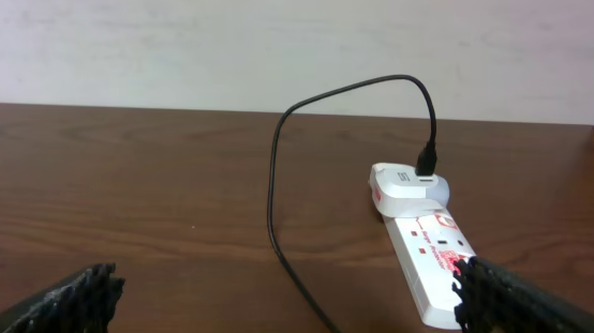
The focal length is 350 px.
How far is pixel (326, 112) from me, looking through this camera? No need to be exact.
The camera is 25 inches from pixel (326, 112).
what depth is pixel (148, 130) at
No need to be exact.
21 inches from the camera.
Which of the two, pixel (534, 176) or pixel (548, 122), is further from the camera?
My answer is pixel (548, 122).
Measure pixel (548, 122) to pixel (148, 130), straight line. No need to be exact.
Approximately 27 inches.
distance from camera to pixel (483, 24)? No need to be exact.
Roughly 22 inches from the viewpoint.
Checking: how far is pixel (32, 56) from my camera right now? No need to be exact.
22 inches.
